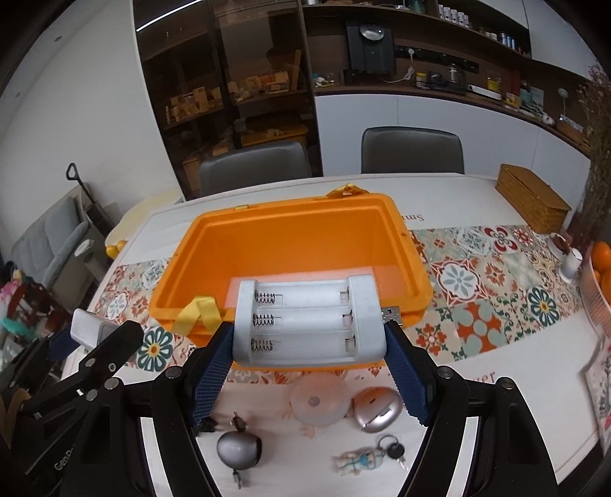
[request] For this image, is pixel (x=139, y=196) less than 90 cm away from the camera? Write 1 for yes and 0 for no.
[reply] 0
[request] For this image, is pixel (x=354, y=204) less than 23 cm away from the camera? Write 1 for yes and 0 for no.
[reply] 0
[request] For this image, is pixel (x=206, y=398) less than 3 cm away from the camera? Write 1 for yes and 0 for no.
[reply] 0
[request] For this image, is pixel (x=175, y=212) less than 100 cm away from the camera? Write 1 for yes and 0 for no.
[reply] 1
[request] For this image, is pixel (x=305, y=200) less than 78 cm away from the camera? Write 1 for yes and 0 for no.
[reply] 1
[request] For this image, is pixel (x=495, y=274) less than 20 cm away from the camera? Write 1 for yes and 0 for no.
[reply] 0
